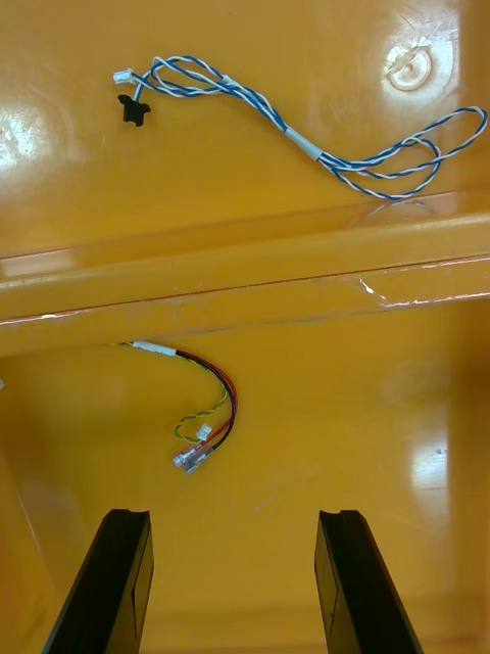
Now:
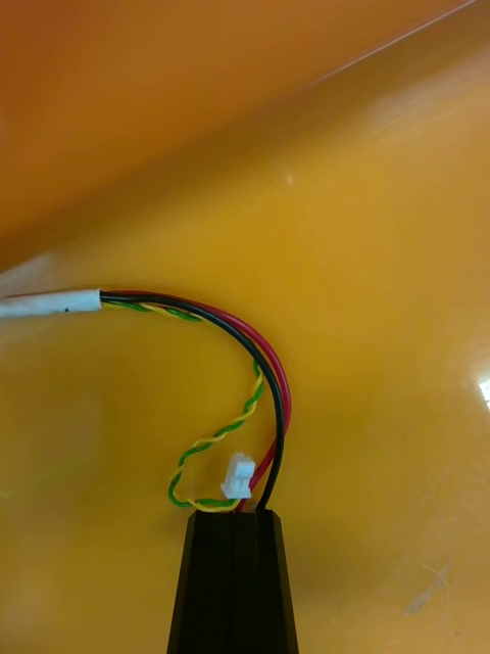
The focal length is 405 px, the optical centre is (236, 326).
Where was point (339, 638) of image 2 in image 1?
[224, 520]
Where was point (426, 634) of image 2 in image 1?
[262, 528]
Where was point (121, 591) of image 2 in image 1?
[135, 470]
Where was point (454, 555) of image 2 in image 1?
[283, 494]
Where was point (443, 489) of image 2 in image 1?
[284, 463]
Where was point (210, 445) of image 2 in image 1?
[195, 417]
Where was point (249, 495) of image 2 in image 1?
[206, 439]
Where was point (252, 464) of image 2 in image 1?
[210, 428]
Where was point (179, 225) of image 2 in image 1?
[211, 334]
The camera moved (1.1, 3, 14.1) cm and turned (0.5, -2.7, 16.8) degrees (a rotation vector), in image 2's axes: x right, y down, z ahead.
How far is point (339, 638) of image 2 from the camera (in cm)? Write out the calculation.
In image 1: (224, 520)
Lens distortion: small
Corrected for the turn = (224, 520) rotated by (-0.5, 2.7, -16.8) degrees = (300, 517)
Shift in y = 517 - 638 = -121 px
Pixels from centre = 517 - 326 = 191 px
Depth = (focal length · move down - pixels from centre · move ahead) / shift = (405 · 3 - 191 · 14.1) / (-121) = (1215 - 2693.1) / (-121) = -1478.1 / (-121) = 12.2 cm
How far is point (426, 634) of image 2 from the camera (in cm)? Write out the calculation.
In image 1: (262, 528)
Lens distortion: small
Corrected for the turn = (262, 528) rotated by (-0.5, 2.7, -16.8) degrees = (340, 515)
Shift in y = 515 - 634 = -119 px
Pixels from centre = 515 - 326 = 189 px
Depth = (focal length · move down - pixels from centre · move ahead) / shift = (405 · 3 - 189 · 14.1) / (-119) = (1215 - 2664.9) / (-119) = -1449.9 / (-119) = 12.2 cm
